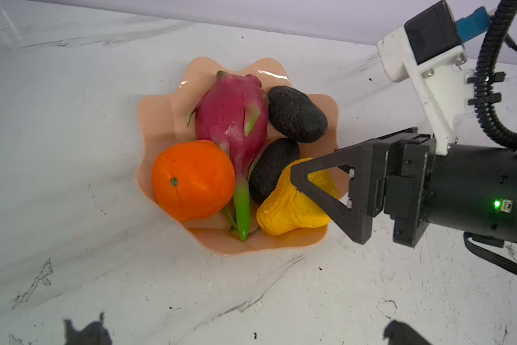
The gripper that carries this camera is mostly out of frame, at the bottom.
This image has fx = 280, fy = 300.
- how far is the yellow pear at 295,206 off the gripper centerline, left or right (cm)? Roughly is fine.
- right: 4 centimeters
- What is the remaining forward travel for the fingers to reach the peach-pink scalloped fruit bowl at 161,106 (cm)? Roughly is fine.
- 27 centimeters
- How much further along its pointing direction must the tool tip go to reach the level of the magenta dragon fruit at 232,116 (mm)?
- 230 millimeters
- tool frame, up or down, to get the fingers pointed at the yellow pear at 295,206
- down
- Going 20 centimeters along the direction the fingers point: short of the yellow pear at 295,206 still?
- no
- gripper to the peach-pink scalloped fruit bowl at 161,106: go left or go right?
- left
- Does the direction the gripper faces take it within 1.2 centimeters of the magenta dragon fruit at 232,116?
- no
